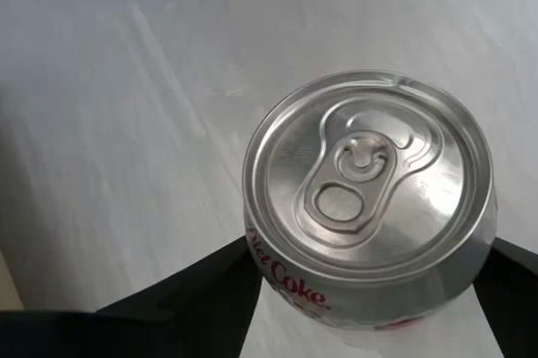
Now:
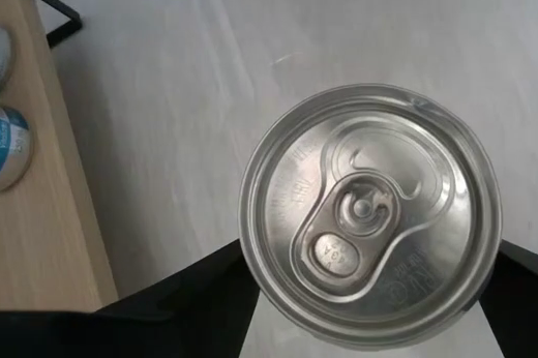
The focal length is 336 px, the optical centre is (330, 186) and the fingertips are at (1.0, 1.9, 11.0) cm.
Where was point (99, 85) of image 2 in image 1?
[14, 153]
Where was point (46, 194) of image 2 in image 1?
out of view
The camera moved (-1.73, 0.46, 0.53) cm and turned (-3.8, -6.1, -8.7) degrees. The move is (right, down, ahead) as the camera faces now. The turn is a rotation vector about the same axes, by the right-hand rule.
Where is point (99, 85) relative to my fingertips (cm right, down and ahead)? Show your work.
In image 1: (14, 153)
Lens distortion: small
Without the rotation = (14, 153) rotated by (3.8, 6.1, 8.7) degrees = (81, 93)
Parallax in x = 81 − 99 = -18 px
Pixels from centre = 81 − 330 = -249 px
Depth = (focal length × move right − pixels from centre × move ahead) / parallax = (336 × (-1.73) − (-249) × 0.53) / (-18) = (-581.28 − (-131.97)) / (-18) = -449.31 / (-18) = 25.0 cm
Right of the camera ≈ -17.5 cm
Down from the camera ≈ -7.6 cm
From the fingertips = (right, down, depth) − fingertips = (-17.5, -7.6, 25.0) − (1.0, 1.9, 11.0) = (-18.5, -9.5, 14.0) cm
Between the fingers? no
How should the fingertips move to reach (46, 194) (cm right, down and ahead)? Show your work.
In image 1: out of view, so can't triangulate
Depth by eye ≈ 19.0 cm
Right of the camera ≈ -16.4 cm
Down from the camera ≈ 0.4 cm
From the fingertips = (right, down, depth) − fingertips = (-16.4, 0.4, 19.0) − (1.0, 1.9, 11.0) = (-17.4, -1.5, 8.0) cm
Between the fingers? no
